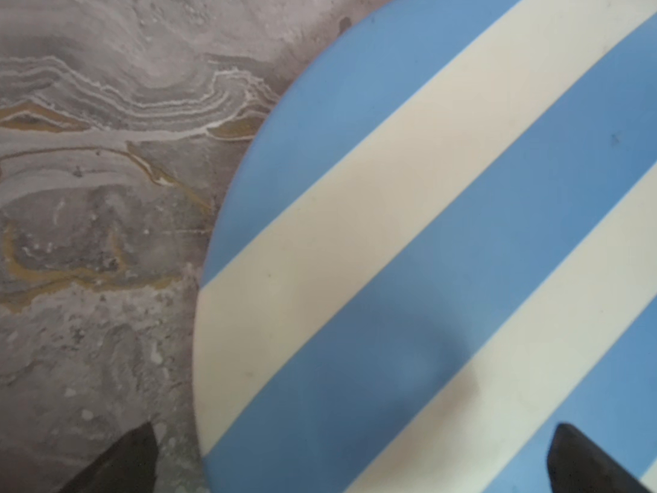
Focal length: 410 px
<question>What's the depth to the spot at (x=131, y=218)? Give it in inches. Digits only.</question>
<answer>4.3</answer>
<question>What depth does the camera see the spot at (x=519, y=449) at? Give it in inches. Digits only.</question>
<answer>4.7</answer>
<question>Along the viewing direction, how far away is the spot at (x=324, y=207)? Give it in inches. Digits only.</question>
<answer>4.3</answer>
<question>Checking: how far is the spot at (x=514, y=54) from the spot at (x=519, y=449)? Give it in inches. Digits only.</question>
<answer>4.3</answer>
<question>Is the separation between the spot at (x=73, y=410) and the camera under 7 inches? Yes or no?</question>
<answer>Yes.</answer>
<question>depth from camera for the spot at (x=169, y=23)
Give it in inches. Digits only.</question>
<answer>4.3</answer>
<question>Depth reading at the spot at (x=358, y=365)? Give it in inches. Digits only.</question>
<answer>4.4</answer>
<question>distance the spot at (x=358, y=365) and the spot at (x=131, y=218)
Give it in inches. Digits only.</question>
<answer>2.8</answer>
